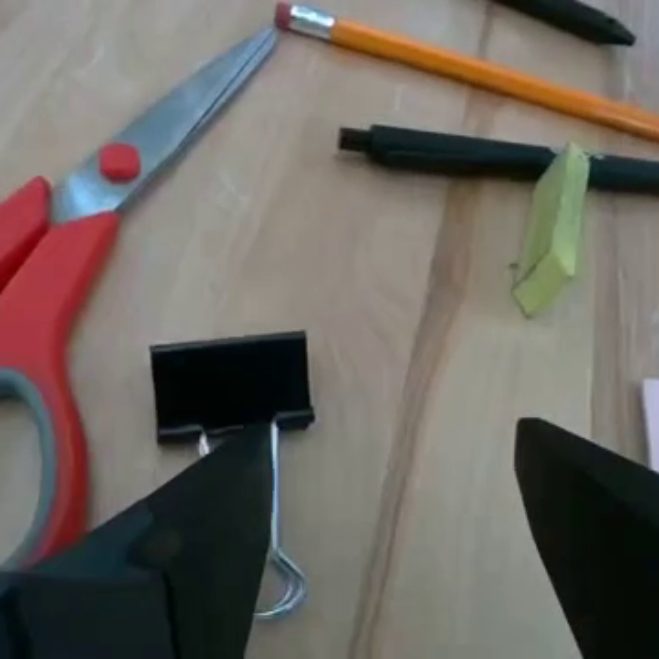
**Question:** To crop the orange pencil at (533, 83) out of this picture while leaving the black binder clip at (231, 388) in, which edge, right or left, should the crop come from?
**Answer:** Right

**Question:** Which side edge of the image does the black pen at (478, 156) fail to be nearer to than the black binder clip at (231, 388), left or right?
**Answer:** Left

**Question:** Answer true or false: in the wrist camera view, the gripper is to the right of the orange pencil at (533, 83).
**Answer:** False

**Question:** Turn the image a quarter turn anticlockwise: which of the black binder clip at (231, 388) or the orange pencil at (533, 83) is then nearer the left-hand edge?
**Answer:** The orange pencil

